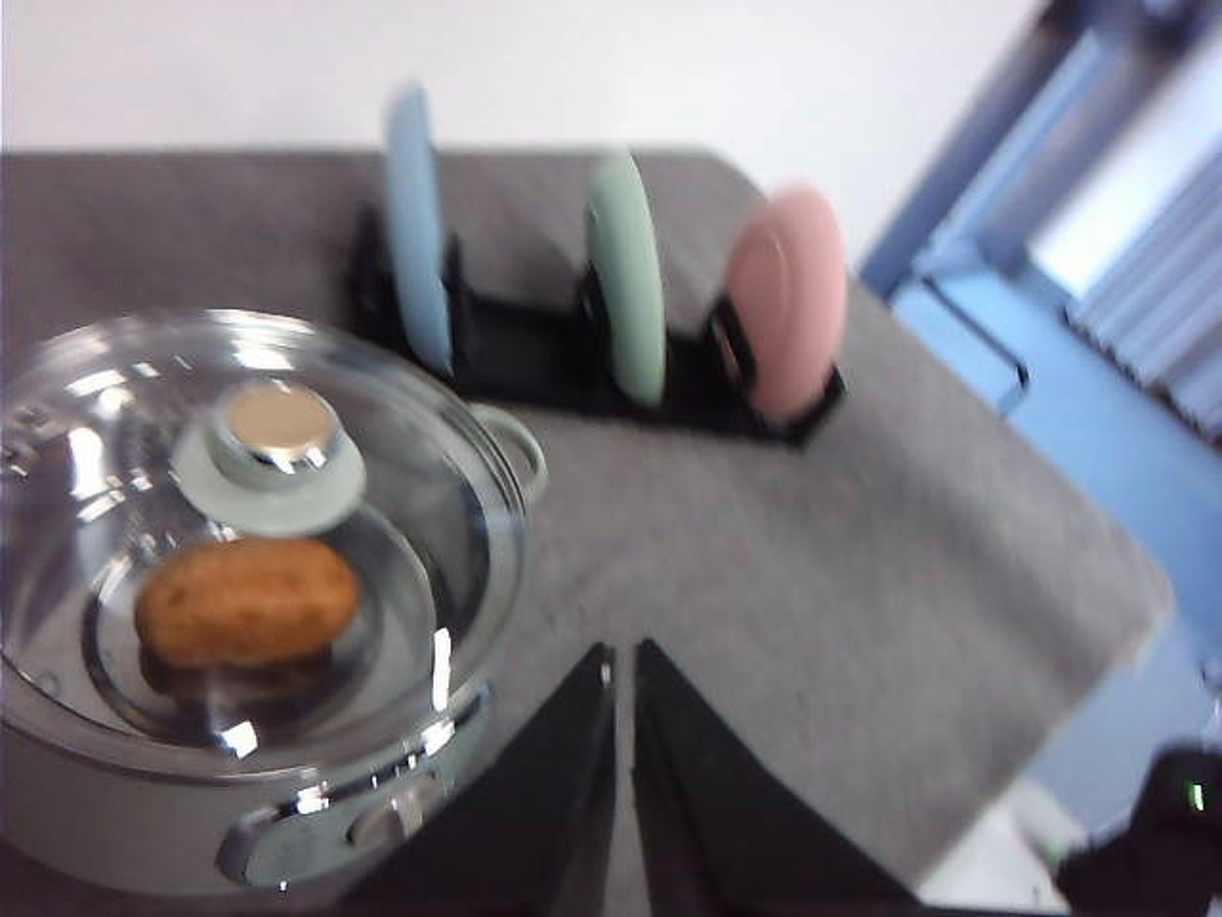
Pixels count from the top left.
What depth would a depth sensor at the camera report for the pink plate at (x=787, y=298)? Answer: About 67.8 cm.
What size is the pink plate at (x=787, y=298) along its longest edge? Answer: About 16.8 cm.
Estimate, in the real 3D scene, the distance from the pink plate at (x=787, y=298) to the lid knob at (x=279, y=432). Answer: About 44.3 cm.
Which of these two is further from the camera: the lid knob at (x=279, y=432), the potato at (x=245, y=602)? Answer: The potato.
